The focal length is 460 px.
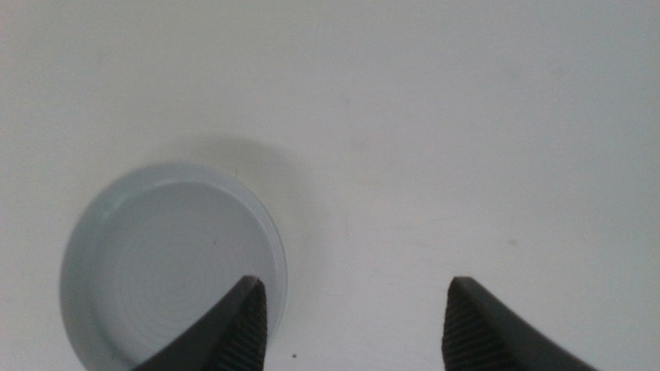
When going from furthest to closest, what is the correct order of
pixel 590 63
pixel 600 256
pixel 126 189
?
1. pixel 126 189
2. pixel 590 63
3. pixel 600 256

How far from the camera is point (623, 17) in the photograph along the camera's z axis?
1.141 feet

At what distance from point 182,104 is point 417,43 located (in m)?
0.204

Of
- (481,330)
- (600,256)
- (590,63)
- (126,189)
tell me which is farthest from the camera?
(126,189)

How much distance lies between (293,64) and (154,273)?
20.7 cm

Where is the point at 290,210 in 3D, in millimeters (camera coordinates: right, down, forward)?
(-26, 18, 372)

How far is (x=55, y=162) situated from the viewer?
1.361 ft

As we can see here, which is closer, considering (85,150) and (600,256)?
(600,256)

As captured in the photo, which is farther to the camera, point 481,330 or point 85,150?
point 85,150

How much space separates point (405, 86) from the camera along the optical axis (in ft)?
1.217

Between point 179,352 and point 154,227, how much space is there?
32.7cm

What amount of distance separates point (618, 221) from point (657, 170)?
4.6 centimetres

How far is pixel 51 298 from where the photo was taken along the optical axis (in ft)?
1.307

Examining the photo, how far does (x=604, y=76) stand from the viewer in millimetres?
345

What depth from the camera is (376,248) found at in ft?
1.166

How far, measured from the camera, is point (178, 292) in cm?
37.5

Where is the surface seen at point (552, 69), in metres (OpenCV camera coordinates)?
(0.173, -0.089, 0.353)

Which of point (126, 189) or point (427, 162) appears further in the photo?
point (126, 189)

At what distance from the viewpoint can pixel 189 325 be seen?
0.367 meters

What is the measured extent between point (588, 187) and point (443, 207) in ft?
0.331

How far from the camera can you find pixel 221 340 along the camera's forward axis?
0.275ft

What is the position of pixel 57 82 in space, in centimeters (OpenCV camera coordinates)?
(-24.2, -9.6, 42.6)

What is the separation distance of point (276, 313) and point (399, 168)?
0.147 m
